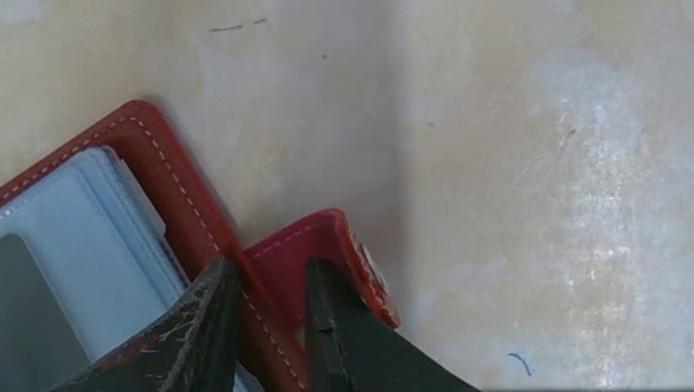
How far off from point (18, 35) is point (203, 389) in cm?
9.9

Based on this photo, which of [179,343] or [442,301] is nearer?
[179,343]

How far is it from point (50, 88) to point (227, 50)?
4.3 centimetres

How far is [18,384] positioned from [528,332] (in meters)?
0.12

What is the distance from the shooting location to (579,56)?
0.14 metres

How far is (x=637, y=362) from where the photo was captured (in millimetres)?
152

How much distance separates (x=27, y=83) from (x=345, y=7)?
2.97 inches

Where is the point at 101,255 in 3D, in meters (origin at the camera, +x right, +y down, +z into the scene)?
(-0.054, 0.013, 0.148)

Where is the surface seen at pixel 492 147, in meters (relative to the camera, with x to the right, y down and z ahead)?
(0.030, -0.010, 0.146)

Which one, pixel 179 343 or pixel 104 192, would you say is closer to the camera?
pixel 179 343

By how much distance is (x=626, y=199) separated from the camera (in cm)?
14.5

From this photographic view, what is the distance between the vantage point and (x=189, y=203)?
150mm

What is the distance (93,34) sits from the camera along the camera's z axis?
15.0cm

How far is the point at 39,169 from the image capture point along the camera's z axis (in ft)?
0.51

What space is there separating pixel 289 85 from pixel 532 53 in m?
0.05

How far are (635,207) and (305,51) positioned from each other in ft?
0.25

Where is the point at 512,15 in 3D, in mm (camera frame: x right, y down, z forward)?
(33, -36, 140)

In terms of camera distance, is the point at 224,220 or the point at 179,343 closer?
the point at 179,343

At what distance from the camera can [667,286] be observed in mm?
148

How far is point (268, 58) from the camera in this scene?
0.15 m

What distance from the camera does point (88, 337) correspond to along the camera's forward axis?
0.499 feet
